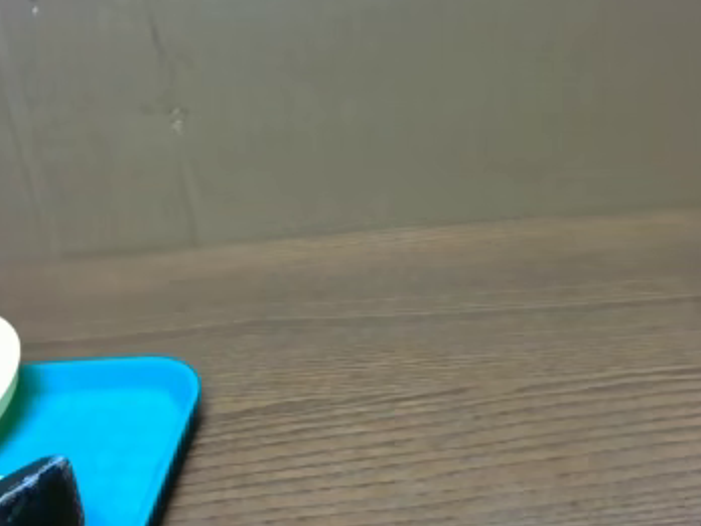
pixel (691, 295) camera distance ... 467 mm
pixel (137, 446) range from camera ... 387 mm
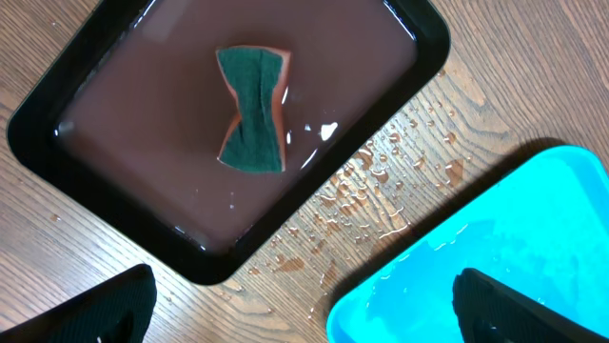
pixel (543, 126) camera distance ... 278 mm
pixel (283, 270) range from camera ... 298 mm
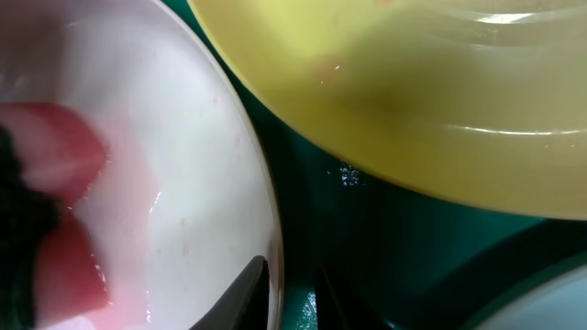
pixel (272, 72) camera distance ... 83 mm
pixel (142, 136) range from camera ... 114 mm
